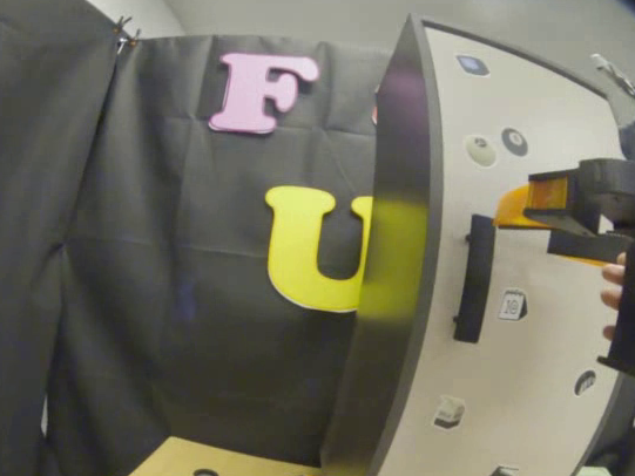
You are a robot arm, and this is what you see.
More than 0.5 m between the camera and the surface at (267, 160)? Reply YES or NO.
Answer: YES
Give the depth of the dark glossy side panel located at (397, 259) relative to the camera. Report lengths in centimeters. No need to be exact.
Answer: 55 cm, roughly.
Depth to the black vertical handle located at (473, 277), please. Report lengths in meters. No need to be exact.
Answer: It's roughly 0.42 m from the lens.
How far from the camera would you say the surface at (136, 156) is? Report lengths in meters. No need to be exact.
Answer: Depth: 1.03 m.
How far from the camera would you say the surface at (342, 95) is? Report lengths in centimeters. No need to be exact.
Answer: 114 cm or so.
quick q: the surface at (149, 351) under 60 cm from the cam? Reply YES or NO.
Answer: NO
